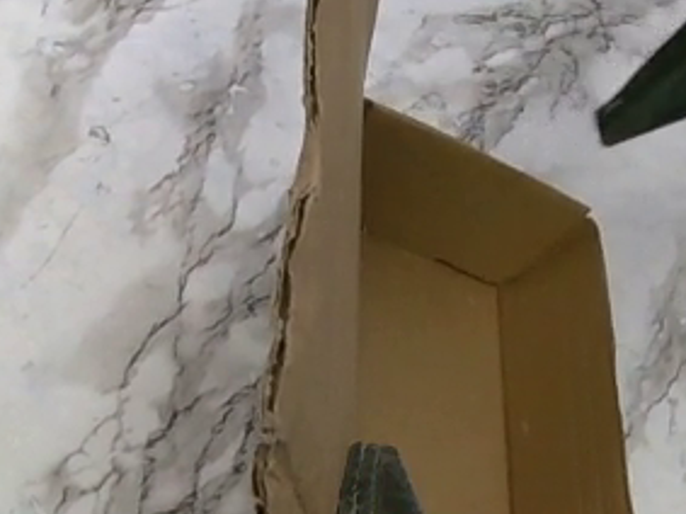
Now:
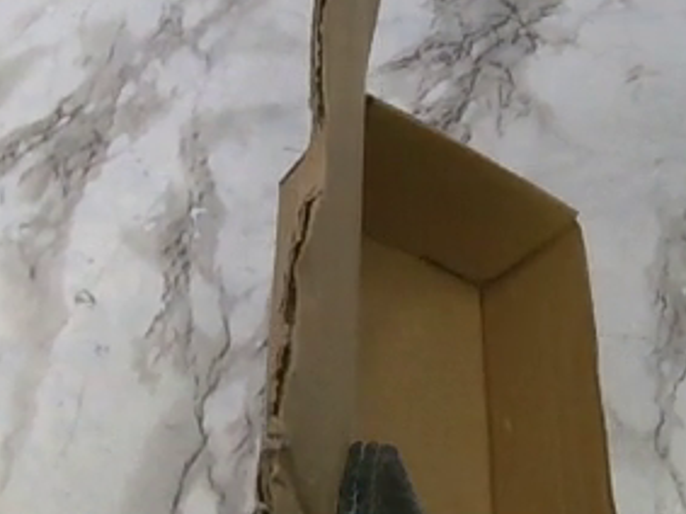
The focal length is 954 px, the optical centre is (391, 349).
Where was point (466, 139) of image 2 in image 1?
[518, 111]
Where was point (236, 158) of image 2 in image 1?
[289, 52]
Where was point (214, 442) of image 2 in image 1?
[189, 314]
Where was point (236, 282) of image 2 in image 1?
[256, 169]
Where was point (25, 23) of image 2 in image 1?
out of view
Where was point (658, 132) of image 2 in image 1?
out of view
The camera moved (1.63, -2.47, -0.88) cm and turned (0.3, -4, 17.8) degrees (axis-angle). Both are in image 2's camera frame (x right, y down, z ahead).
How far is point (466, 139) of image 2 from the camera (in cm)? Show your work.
Match in image 1: (518, 111)
Lens distortion: small
With the camera's turn undone = (518, 111) rotated by (-0.3, 4, -17.8) degrees = (506, 76)
Shift in y = 76 - 139 = -63 px
Pixels from centre = 76 - 349 = -273 px
Depth = (focal length × move down - pixels from centre × move ahead) / shift = (954 × (-2.47) - (-273) × (-0.88)) / (-63) = (-2356.38 - 240.24) / (-63) = -2596.62 / (-63) = 41.2 cm
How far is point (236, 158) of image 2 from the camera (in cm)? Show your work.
Match in image 1: (289, 52)
Lens distortion: small
With the camera's turn undone = (289, 52) rotated by (-0.3, 4, -17.8) degrees = (271, 95)
Shift in y = 95 - 158 = -63 px
Pixels from centre = 95 - 349 = -254 px
Depth = (focal length × move down - pixels from centre × move ahead) / shift = (954 × (-2.47) - (-254) × (-0.88)) / (-63) = (-2356.38 - 223.52) / (-63) = -2579.9 / (-63) = 41.0 cm
